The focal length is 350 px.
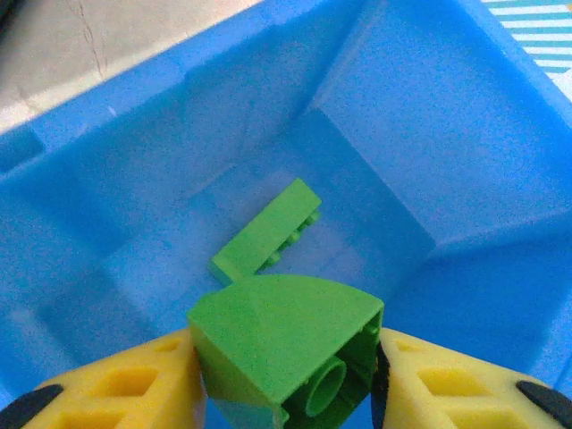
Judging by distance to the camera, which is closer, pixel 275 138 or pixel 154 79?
pixel 154 79

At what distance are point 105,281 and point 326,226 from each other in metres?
0.127

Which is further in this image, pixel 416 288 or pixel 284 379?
pixel 416 288

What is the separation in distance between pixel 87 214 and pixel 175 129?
47 mm

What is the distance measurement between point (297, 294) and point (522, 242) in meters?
0.139

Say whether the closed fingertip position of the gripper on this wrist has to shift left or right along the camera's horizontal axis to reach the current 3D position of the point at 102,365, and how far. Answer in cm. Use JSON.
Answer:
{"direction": "left", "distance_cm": 3.8}

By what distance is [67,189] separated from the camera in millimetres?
106

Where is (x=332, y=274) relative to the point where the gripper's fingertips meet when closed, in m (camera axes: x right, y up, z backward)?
(0.029, -0.001, -0.119)

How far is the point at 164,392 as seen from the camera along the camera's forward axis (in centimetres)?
6.4

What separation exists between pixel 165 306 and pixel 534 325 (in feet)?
0.526

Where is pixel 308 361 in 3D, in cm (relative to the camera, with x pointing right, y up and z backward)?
(0.5, -2.7, -6.5)

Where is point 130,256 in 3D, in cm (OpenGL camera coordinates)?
(-8.0, -2.1, -18.5)

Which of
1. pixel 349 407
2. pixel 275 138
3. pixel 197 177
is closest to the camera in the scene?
pixel 349 407

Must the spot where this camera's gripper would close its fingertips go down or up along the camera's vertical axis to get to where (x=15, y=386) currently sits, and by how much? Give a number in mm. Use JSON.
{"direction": "down", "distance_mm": 24}

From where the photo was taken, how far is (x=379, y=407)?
8.4 centimetres

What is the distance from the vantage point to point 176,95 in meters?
0.106

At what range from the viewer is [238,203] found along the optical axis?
207 mm

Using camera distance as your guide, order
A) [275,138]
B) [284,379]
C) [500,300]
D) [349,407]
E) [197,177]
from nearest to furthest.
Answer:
1. [284,379]
2. [349,407]
3. [500,300]
4. [197,177]
5. [275,138]

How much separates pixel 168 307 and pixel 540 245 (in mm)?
179

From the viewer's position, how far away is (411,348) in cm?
7.8

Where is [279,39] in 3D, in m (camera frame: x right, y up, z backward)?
(-0.001, 0.063, -0.125)

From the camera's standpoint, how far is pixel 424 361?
2.78 inches

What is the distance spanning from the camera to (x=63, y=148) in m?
0.089

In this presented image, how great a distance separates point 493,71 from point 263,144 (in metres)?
0.126

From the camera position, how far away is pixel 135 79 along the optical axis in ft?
0.314

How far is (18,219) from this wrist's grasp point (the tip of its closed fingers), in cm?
8.5

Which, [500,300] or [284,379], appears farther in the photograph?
[500,300]
